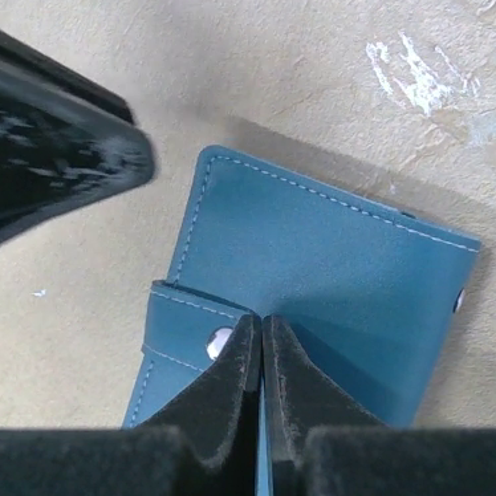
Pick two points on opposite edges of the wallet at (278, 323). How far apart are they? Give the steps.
True size ≈ 7.9 cm
Edge pixels: (161, 281), (429, 378)
Size in the image = √((429 - 161)² + (378 - 281)²) = 285 px
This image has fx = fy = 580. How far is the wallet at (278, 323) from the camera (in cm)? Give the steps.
Distance = focal length × true size / size in the image = 580 × 7.9 / 285 = 16.1 cm
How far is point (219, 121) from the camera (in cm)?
17.3
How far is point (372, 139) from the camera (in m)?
0.152
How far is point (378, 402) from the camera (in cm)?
14.6
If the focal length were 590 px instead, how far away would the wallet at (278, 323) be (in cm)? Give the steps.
Distance = focal length × true size / size in the image = 590 × 7.9 / 285 = 16.4 cm
